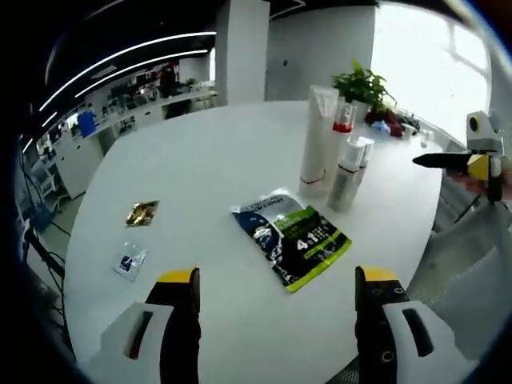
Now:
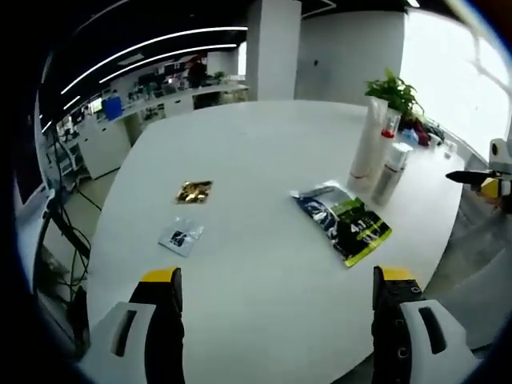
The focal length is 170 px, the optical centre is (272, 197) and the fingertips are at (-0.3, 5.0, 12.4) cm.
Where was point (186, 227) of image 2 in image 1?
[132, 251]
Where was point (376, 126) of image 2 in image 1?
[323, 119]
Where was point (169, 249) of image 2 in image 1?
[119, 274]
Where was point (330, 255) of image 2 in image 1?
[270, 279]
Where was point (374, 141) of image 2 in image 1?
[323, 138]
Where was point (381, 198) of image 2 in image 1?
[339, 204]
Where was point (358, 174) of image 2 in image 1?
[309, 178]
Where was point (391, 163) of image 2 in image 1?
[345, 162]
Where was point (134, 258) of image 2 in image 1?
[94, 284]
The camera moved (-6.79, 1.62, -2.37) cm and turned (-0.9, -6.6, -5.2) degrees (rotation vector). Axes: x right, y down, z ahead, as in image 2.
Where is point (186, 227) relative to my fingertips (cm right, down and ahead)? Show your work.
Match in image 1: (132, 251)
Lens distortion: too large to triangulate
Depth by eye ≈ 23.5 cm
Right of the camera ≈ -13.3 cm
Down from the camera ≈ 4.6 cm
From the fingertips = (right, down, depth) - fingertips = (-13.3, 4.6, 23.5) - (-0.3, 5.0, 12.4) = (-13.0, -0.4, 11.1) cm
Is that point where the fingertips would close? no
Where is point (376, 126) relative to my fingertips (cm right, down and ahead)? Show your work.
Match in image 1: (323, 119)
Lens distortion: too large to triangulate
Depth by eye ≈ 22.7 cm
Right of the camera ≈ 17.4 cm
Down from the camera ≈ -11.9 cm
From the fingertips = (right, down, depth) - fingertips = (17.4, -11.9, 22.7) - (-0.3, 5.0, 12.4) = (17.7, -16.9, 10.3) cm
Is that point where the fingertips would close? no
